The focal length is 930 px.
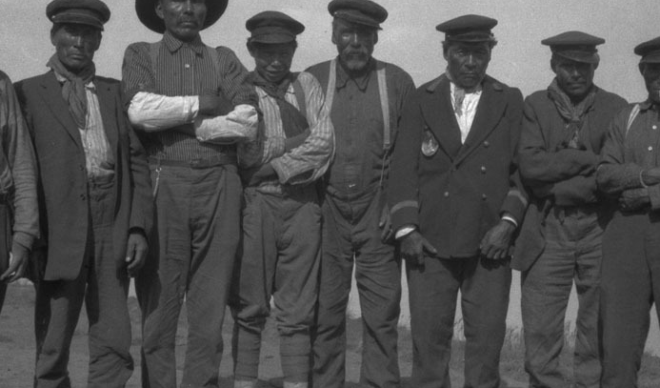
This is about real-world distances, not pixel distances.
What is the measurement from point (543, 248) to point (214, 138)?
7.37 ft

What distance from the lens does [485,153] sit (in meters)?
6.11

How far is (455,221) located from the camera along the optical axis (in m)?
6.03

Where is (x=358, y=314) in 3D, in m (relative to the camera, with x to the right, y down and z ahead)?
(0.38, 1.58, 12.25)

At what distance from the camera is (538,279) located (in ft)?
19.9

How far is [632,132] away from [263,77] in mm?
2478

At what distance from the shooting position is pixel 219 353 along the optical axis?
19.8 ft

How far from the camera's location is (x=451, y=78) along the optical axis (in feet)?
20.8

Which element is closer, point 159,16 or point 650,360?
point 159,16

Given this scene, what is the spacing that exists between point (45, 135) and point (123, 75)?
0.66 metres

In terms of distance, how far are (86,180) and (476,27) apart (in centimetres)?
270

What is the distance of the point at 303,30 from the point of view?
6431mm

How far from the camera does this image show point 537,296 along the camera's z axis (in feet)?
20.0

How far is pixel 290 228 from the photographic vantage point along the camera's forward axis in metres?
6.15

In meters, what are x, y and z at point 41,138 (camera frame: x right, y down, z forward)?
(-1.74, -0.33, 5.66)

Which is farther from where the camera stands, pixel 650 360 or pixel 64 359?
pixel 650 360

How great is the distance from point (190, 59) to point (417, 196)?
5.73ft

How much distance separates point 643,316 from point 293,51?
2.89 meters

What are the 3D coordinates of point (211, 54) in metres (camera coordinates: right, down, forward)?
(-0.78, -0.92, 6.12)

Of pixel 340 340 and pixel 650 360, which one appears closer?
pixel 340 340

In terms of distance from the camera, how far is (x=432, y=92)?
6.26 m
